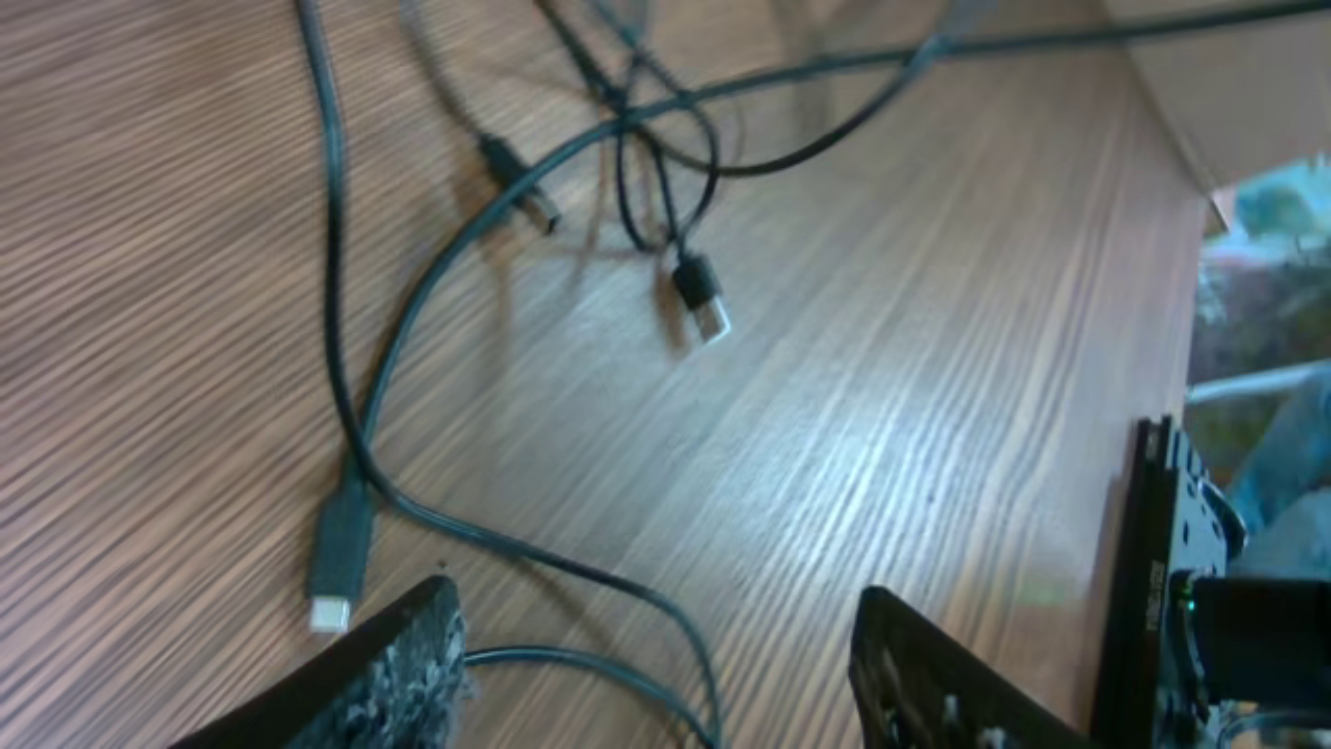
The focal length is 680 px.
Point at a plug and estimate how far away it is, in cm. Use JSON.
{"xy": [695, 279], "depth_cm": 24.0}
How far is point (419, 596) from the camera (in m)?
0.084
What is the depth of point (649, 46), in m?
0.260
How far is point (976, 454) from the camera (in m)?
0.332
